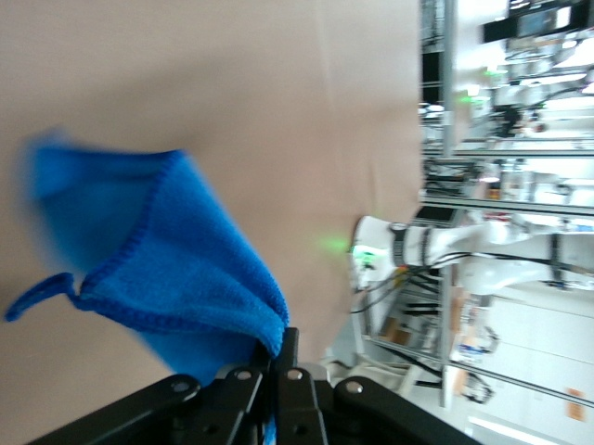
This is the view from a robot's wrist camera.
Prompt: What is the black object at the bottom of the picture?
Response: It is a robot gripper.

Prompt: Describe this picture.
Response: A black gripper holds a blue cloth over a plain brownish surface, with a white robot arm, metal frames and cables off to the right.

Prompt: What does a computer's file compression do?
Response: It makes files take up less storage space by encoding their data more efficiently.

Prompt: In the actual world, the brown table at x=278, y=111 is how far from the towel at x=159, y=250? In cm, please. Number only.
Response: 54.9

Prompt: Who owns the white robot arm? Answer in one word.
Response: Unknown

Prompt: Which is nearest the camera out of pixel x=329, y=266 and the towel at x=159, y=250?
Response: towel at x=159, y=250

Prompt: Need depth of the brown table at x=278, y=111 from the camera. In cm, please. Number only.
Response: 69.1

